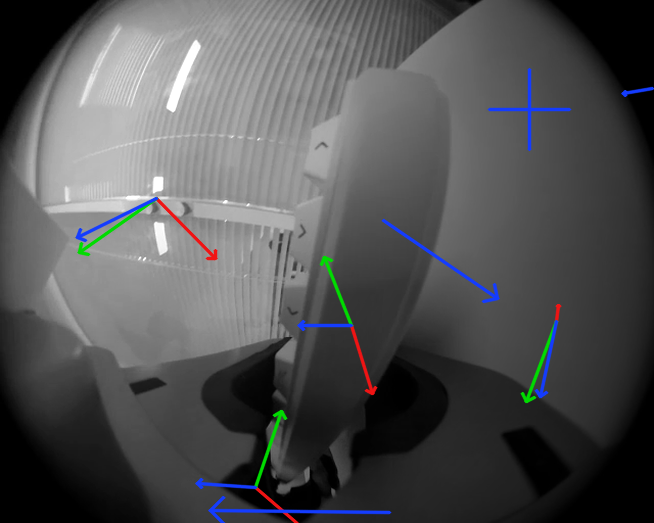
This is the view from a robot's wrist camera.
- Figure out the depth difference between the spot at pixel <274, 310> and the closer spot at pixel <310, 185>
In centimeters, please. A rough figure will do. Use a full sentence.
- The depth gap between the spot at pixel <310, 185> and the farther spot at pixel <274, 310> is 10 centimetres.
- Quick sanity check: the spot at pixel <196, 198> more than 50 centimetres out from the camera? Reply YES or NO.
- NO
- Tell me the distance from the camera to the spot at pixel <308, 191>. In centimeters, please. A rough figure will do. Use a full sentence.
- Along the camera's viewing axis, the spot at pixel <308, 191> is 32 centimetres out.
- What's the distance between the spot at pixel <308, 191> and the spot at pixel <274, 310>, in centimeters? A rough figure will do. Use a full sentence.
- The distance from the spot at pixel <308, 191> to the spot at pixel <274, 310> is 33 centimetres.
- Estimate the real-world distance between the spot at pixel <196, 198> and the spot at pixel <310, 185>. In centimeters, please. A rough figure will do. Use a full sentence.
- distance from the spot at pixel <196, 198> to the spot at pixel <310, 185> is roughly 26 centimetres
